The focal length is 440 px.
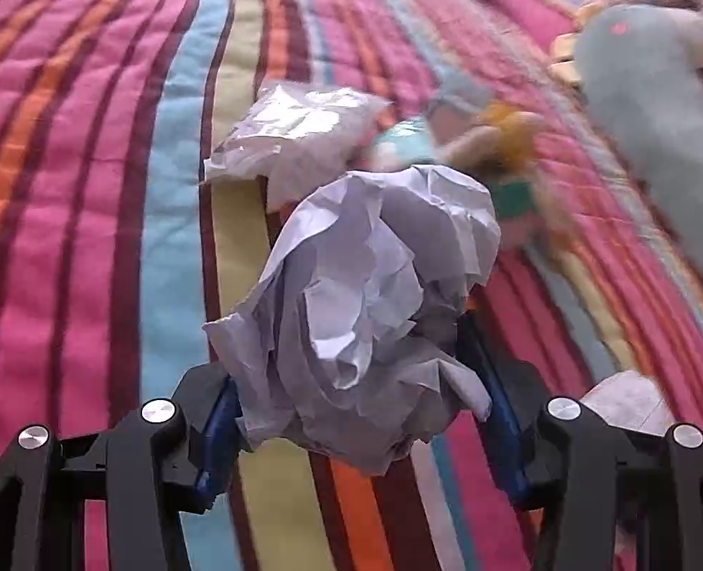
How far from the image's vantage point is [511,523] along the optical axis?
0.621 feet

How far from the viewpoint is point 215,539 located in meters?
0.14

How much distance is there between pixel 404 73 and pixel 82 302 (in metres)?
0.38

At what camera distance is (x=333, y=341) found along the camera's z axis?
0.277ft

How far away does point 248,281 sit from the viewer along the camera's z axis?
8.38 inches

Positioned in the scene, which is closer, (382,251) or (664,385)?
(382,251)

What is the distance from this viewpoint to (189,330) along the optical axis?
0.19 meters

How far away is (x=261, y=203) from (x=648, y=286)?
381 millimetres

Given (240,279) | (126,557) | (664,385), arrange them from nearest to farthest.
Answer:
(126,557) → (240,279) → (664,385)

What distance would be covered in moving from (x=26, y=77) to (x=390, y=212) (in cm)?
28.5

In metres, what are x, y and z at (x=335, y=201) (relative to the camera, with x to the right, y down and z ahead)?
(-0.003, -0.018, 0.095)

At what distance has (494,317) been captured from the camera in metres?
0.26

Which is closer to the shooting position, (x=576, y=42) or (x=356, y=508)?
(x=356, y=508)

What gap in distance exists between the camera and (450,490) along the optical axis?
0.626 feet

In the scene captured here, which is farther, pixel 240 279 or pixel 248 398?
pixel 240 279

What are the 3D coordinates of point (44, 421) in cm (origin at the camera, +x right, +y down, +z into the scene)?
(-11.9, 5.8, 13.6)

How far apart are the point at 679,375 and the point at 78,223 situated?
18.32 inches

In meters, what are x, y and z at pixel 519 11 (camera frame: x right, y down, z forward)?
(0.424, -0.671, 0.882)

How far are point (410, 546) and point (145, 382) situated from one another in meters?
0.13

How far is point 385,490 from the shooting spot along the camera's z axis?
0.18m

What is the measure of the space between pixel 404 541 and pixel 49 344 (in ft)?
0.56

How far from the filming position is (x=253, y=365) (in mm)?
93

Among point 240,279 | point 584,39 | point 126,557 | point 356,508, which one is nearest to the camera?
point 126,557
